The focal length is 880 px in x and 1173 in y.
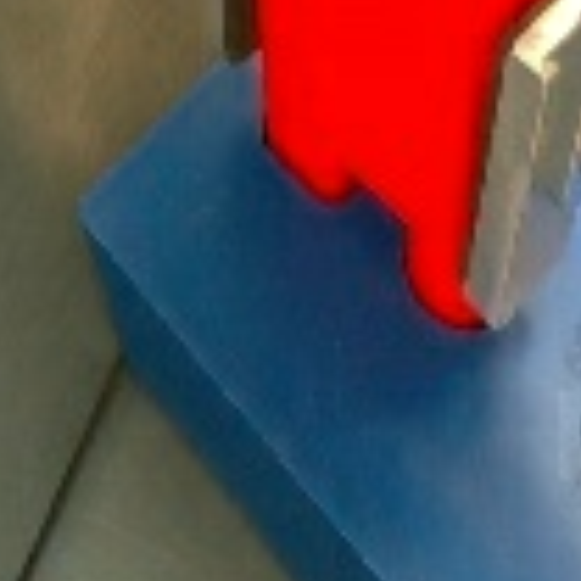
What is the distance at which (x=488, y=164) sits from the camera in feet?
0.384

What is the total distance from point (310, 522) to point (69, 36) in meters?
0.102

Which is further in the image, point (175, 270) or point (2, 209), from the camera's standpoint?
point (2, 209)

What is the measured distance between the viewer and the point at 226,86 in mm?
177

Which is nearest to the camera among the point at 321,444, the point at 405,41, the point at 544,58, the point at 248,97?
the point at 544,58

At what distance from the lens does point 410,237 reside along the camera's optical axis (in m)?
0.148

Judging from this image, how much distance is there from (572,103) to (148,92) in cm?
12.7

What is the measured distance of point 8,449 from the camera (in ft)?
0.598

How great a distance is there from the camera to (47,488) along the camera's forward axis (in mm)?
188

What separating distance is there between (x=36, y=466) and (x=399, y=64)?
10.6 cm

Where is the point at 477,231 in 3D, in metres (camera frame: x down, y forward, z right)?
(-0.006, 0.126, 0.027)

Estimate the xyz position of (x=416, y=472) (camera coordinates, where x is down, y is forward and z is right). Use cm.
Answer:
(2.2, 14.2, 2.1)

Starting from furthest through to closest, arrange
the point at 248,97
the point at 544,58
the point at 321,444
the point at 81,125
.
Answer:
the point at 81,125
the point at 248,97
the point at 321,444
the point at 544,58

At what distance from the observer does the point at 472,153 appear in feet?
0.409

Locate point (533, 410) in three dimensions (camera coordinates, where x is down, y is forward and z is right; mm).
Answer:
(15, 145, 41)

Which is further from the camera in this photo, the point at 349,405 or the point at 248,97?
the point at 248,97

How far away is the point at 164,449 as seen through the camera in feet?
0.656

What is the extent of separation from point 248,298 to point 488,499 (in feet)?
0.162

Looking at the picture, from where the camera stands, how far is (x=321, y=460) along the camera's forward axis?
14.4cm

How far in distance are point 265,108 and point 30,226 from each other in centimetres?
5.9

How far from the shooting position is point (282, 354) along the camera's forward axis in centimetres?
15.2

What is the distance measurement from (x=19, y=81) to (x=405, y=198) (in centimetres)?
9.3

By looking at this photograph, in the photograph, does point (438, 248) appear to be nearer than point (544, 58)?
No
